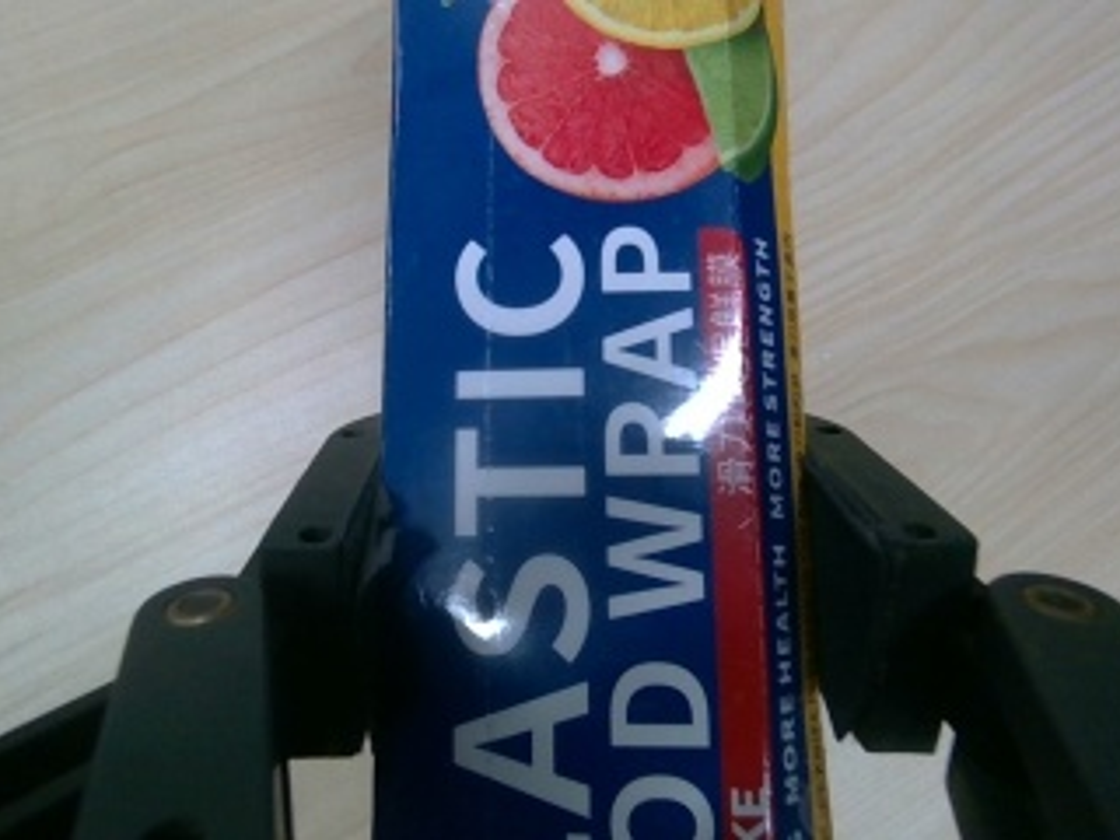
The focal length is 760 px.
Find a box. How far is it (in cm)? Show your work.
Location: (596, 705)
Edges: (387, 422), (800, 415)
Apparent span = sqrt((800 - 387)**2 + (422 - 415)**2) = 413 px
True span ~ 4.6 cm
Depth = focal length * true span / apparent span = 760 * 4.6 / 413 = 8.5 cm
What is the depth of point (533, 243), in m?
0.087
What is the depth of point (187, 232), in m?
0.214
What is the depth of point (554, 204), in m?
0.088
